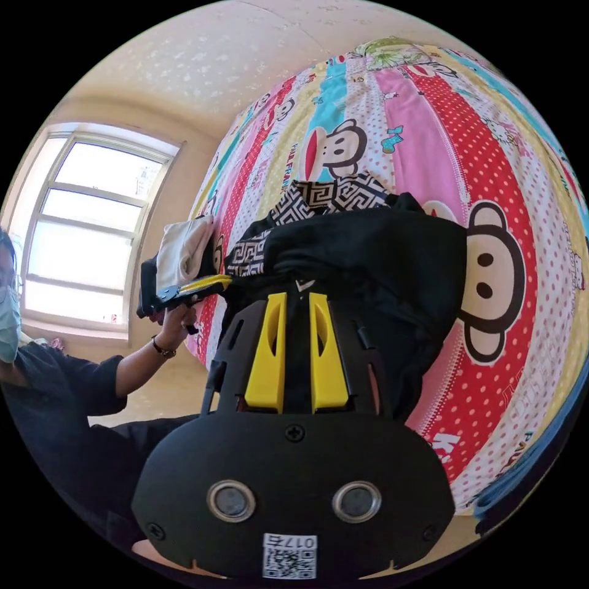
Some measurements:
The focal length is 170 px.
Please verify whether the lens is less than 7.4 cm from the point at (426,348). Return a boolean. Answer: false
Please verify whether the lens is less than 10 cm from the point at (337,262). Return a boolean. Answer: false
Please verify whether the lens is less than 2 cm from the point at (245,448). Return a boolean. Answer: false
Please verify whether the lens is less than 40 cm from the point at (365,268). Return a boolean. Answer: true
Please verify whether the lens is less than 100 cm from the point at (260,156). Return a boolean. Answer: true
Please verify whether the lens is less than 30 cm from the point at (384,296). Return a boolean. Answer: true
